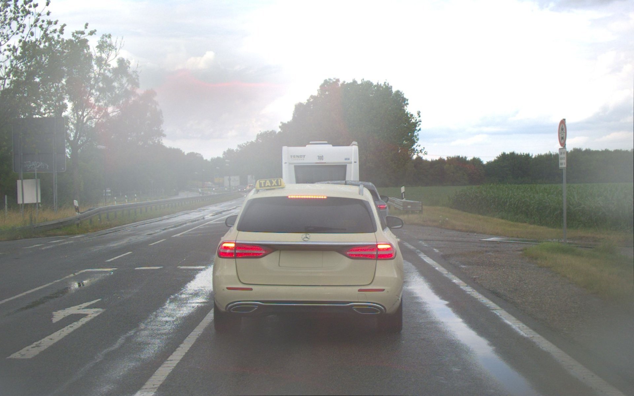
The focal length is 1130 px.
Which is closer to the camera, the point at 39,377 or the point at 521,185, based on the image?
the point at 39,377

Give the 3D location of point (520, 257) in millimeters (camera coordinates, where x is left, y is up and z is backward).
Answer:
(-4251, -1310, -23424)

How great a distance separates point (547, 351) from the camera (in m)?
9.91

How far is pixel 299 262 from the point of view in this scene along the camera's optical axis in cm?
1008

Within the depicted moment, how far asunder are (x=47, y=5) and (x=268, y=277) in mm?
44518

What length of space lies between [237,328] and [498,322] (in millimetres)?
3339

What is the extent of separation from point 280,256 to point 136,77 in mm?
63381

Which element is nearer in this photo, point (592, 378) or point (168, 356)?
point (592, 378)

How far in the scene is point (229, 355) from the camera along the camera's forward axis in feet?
32.4

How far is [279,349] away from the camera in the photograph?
9.98 m

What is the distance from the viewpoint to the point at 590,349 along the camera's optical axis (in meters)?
10.9

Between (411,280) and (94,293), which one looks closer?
(411,280)

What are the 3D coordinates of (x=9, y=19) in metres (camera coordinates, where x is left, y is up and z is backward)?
(14.17, 8.05, -52.47)

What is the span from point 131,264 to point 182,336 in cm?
1029

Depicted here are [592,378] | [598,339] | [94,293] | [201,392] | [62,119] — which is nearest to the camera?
[201,392]

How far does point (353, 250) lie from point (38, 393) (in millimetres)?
3200

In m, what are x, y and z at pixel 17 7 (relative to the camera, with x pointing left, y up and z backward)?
(13.59, 8.47, -51.77)

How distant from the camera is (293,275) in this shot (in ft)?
32.8

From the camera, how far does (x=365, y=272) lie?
10.0m

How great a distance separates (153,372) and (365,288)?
2099mm

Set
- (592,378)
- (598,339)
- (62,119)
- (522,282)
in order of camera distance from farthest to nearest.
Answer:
(62,119)
(522,282)
(598,339)
(592,378)

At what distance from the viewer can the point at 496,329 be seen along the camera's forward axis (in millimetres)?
11598

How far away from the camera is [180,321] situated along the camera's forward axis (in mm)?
12086
